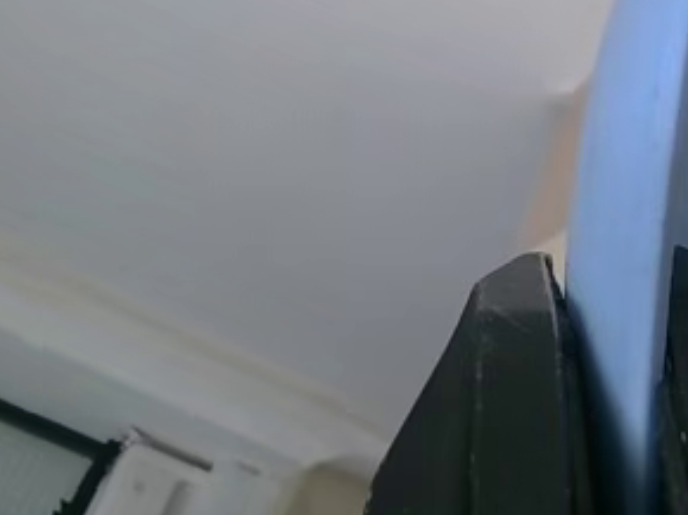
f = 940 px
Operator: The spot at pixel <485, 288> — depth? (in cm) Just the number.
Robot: 8.1
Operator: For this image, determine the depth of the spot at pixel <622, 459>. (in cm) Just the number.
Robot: 6.6
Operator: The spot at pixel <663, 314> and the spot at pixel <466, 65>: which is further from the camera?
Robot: spot at pixel <466, 65>
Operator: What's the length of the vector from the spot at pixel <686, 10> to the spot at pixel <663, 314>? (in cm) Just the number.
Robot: 2.5
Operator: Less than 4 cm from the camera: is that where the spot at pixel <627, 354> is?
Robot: no
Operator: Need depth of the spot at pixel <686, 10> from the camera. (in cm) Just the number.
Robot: 7.3
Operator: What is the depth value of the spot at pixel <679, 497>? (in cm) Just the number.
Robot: 6.1
